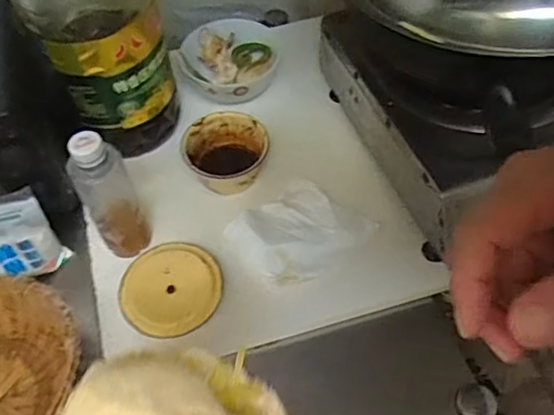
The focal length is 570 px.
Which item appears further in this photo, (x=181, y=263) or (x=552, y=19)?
(x=181, y=263)

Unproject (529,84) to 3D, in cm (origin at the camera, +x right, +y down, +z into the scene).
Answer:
(24.4, -11.9, 56.4)

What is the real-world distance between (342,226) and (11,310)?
0.393 m

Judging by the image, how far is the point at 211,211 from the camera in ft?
2.337

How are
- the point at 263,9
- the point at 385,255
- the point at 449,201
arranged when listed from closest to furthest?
the point at 449,201 → the point at 385,255 → the point at 263,9

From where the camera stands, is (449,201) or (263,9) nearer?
(449,201)

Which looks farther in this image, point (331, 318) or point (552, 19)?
point (331, 318)

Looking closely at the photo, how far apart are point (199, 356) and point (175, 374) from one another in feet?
0.123

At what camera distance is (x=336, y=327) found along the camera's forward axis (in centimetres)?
65.3

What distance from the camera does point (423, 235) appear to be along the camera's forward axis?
0.689 m

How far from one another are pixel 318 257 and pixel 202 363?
38.2 centimetres

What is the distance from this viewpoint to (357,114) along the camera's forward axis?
765 millimetres

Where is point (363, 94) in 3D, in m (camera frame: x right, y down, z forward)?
(0.106, -0.140, 0.714)

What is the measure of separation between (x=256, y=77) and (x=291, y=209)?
19.7cm

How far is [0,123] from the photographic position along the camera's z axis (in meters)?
0.574

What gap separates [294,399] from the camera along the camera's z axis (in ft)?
1.999

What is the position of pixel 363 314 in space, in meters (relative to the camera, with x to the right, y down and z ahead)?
(0.099, 0.122, 0.659)

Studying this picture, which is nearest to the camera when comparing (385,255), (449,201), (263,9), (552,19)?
(552,19)

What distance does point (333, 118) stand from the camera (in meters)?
0.859

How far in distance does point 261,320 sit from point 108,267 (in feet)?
0.643

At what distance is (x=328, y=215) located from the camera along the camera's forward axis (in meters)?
0.703

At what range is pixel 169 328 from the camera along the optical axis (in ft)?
1.996

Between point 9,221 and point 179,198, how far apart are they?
7.94 inches
